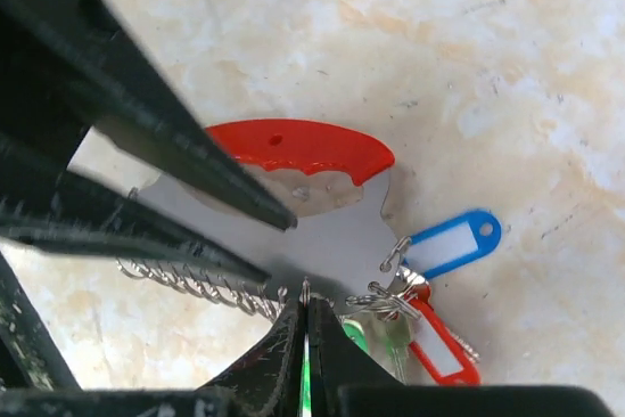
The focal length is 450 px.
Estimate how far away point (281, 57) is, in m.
0.230
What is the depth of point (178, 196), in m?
0.184
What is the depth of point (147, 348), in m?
0.235
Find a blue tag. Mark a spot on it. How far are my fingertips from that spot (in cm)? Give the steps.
Where the fingertips would meet: pixel (310, 309), depth ≈ 14.9 cm
Blue tag: pixel (467, 236), depth ≈ 19.4 cm
Forward = object depth - fingertip depth = 19.4 - 14.9 = 4.5 cm
Right of the fingertips ≈ 6.7 cm
Down from the fingertips ≈ -2.5 cm
Distance = √(forward² + right² + down²) = √(4.5² + 6.7² + (-2.5)²) = 8.4 cm
